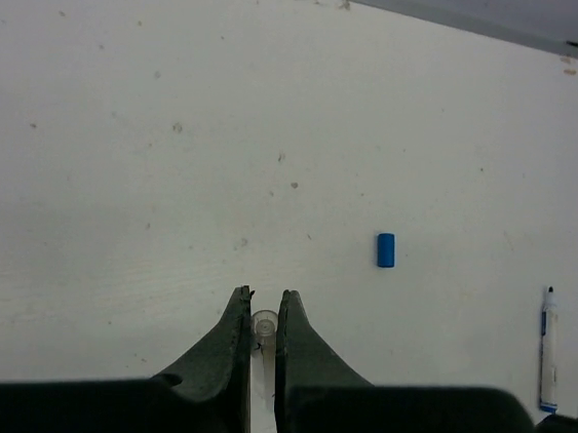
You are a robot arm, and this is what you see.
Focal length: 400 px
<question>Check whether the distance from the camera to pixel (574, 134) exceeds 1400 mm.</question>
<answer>No</answer>
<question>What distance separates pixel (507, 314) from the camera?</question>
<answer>429 mm</answer>
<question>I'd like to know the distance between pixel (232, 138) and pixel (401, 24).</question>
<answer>265 mm</answer>
